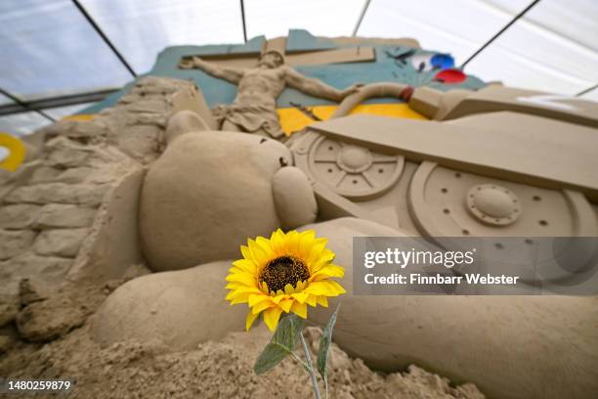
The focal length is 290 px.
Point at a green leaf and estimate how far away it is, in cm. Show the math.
Location: (325, 346)
Edges: (321, 377), (339, 303)
Span in pixels = sqrt((339 - 321)^2 + (377 - 303)^2) = 76 px
True span: about 8.1 cm
Distance = focal length * true span / span in pixels = 290 * 8.1 / 76 = 30.9 cm
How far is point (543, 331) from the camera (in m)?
0.446
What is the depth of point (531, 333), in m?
0.445
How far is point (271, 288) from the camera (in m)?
0.328
